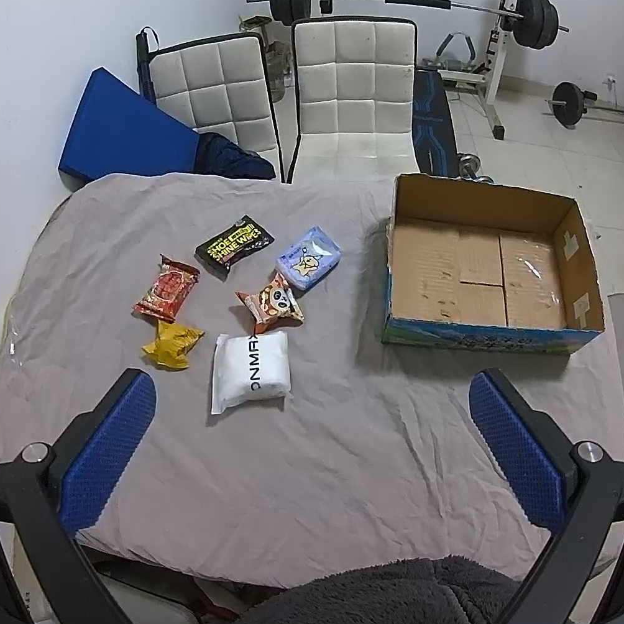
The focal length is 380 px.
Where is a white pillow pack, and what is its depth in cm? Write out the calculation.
Position in the image: (248, 365)
Opposite edges: (246, 336), (250, 400)
Apparent span = sqrt((250 - 246)**2 + (400 - 336)**2) = 64 px
Real span ~ 8.8 cm
Distance from the camera = focal length * real span / apparent span = 380 * 8.8 / 64 = 52.3 cm
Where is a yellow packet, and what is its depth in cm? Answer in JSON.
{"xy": [176, 340], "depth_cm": 53.0}
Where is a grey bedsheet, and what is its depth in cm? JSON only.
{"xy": [372, 466], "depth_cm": 44.6}
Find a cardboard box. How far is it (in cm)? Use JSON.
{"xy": [490, 266], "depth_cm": 60.2}
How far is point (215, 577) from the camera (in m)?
0.359
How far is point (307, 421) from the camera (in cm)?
48.6
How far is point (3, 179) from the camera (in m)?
0.559
